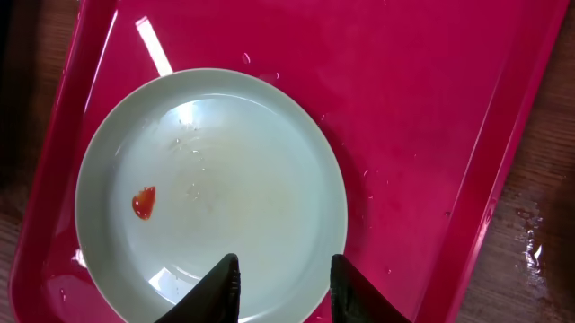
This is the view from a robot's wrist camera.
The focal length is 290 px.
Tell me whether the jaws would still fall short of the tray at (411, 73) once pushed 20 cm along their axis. No.
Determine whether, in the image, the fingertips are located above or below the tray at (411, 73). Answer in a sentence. In the image, the fingertips are below the tray at (411, 73).
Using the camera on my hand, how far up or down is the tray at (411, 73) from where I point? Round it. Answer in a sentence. Seen from the wrist camera, the tray at (411, 73) sits off the gripper axis vertically, at 4 cm up.
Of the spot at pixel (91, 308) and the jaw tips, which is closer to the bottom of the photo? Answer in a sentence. The spot at pixel (91, 308) is closer to the bottom edge than the jaw tips.
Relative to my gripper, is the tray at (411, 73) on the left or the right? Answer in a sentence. Relative to my fingers, the tray at (411, 73) is on my right.
